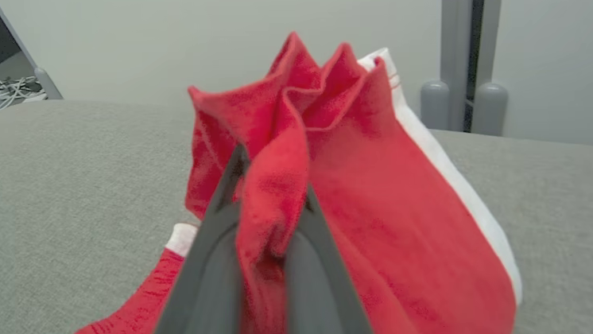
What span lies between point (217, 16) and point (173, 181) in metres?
0.411

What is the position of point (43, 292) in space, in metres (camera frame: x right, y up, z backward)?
(-0.167, -0.083, -0.252)

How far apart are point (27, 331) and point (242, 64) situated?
0.538 metres

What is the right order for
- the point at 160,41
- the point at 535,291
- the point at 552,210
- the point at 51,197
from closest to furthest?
the point at 535,291
the point at 552,210
the point at 51,197
the point at 160,41

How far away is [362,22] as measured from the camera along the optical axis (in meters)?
0.545

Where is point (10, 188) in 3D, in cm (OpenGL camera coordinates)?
(-27.5, -2.1, -35.7)

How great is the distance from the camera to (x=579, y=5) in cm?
43.4

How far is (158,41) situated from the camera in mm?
732

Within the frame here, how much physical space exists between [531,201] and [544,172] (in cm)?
3.6

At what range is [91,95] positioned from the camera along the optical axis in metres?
0.951

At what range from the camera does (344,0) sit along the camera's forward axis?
532mm

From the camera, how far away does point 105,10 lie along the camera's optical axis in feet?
2.411

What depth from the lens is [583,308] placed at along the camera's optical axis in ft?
0.658

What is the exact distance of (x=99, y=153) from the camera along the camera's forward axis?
0.383 metres

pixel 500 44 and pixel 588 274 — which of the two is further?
pixel 500 44

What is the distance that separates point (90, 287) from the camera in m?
0.249

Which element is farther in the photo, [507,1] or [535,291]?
[507,1]

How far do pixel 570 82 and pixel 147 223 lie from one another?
0.514 metres

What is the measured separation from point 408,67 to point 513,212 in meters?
0.354

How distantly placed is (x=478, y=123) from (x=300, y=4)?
309 millimetres

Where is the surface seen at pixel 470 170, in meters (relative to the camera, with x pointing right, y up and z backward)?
(0.124, -0.002, -0.290)

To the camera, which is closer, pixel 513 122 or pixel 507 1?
pixel 507 1

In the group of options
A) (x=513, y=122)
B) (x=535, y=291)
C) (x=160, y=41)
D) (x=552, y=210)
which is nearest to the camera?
(x=535, y=291)
